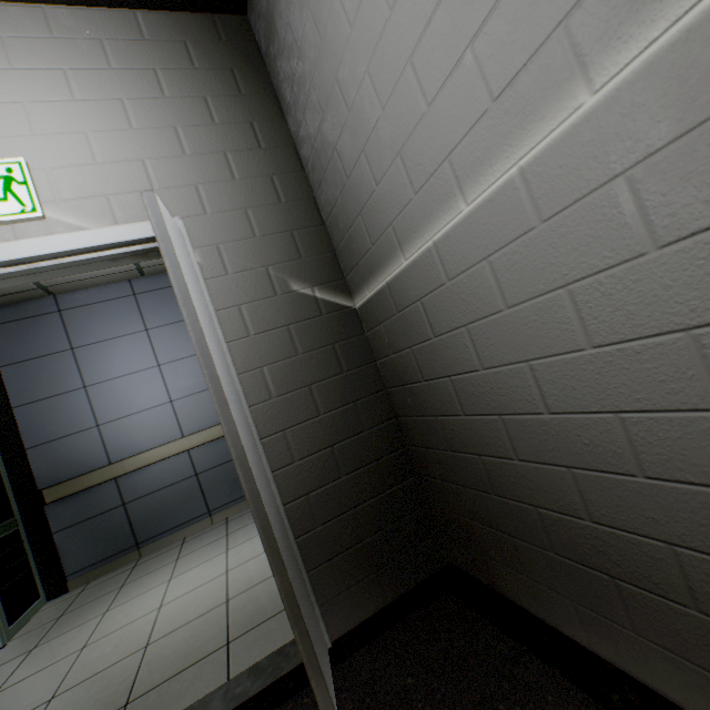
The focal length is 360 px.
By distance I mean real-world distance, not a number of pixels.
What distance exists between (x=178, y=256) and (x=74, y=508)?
4.18m

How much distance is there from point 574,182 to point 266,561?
307 cm

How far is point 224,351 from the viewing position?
1.71 meters

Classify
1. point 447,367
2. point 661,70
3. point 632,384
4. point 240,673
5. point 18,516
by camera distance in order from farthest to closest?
point 18,516
point 240,673
point 447,367
point 632,384
point 661,70

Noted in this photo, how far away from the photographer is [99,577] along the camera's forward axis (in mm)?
3959

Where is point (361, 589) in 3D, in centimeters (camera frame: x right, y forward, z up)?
(3, 176, -116)

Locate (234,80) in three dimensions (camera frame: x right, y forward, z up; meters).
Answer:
(-0.68, 2.00, 1.55)

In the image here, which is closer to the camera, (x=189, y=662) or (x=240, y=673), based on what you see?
(x=240, y=673)

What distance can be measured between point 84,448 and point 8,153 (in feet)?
11.9

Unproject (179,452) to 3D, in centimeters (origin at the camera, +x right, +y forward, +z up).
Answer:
(-218, 439, -120)

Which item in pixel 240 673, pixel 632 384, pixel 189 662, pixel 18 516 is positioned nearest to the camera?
pixel 632 384

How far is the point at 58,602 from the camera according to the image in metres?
3.62

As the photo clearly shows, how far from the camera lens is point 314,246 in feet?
6.54

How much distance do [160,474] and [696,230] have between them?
5.05m

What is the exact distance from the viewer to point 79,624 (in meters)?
2.92

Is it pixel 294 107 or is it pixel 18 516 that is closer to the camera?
pixel 294 107

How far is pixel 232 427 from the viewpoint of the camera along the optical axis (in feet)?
4.33

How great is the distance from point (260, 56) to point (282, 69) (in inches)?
12.6

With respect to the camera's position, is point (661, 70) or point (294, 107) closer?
point (661, 70)

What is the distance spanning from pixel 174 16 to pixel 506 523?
9.92 ft

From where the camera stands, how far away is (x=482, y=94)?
925mm

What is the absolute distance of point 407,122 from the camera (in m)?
1.20

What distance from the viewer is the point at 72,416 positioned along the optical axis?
4145 millimetres
